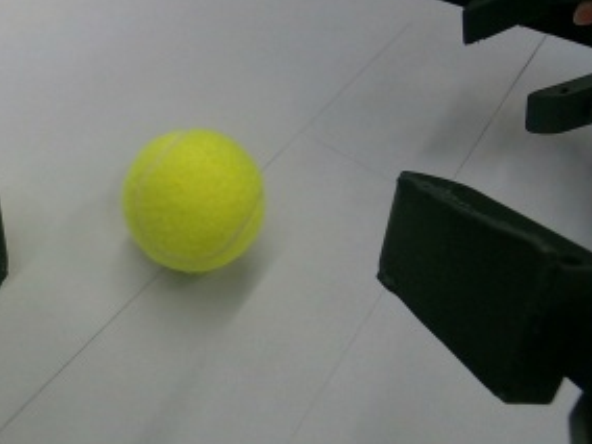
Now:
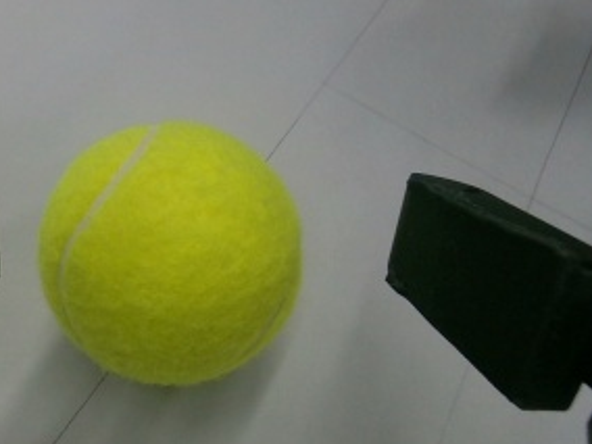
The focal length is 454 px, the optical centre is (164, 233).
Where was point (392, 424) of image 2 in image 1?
[327, 321]
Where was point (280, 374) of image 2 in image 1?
[257, 289]
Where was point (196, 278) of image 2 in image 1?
[204, 190]
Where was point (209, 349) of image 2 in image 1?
[210, 229]
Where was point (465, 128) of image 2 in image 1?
[395, 164]
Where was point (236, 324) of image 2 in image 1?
[223, 217]
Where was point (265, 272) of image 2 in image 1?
[239, 194]
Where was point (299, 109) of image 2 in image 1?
[282, 147]
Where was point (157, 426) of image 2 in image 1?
[180, 308]
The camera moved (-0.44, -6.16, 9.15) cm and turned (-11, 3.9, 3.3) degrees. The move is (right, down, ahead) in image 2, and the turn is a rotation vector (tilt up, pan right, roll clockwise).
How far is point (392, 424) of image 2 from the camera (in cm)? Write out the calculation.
In image 1: (327, 321)
Lens distortion: small
Without the rotation = (327, 321) rotated by (11, -3.9, -3.3) degrees = (293, 224)
Shift in y = 224 − 424 = -200 px
Pixels from centre = 224 − 233 = -9 px
Depth = (focal length × move down − pixels from centre × move ahead) ÷ shift = (454 × (-6.16) − (-9) × 9.15) ÷ (-200) = (-2796.64 − (-82.35)) ÷ (-200) = -2714.29 ÷ (-200) = 13.6 cm
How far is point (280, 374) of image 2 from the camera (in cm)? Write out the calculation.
In image 1: (257, 289)
Lens distortion: small
Without the rotation = (257, 289) rotated by (11, -3.9, -3.3) degrees = (225, 197)
Shift in y = 197 − 374 = -177 px
Pixels from centre = 197 − 233 = -36 px
Depth = (focal length × move down − pixels from centre × move ahead) ÷ shift = (454 × (-6.16) − (-36) × 9.15) ÷ (-177) = (-2796.64 − (-329.4)) ÷ (-177) = -2467.24 ÷ (-177) = 13.9 cm
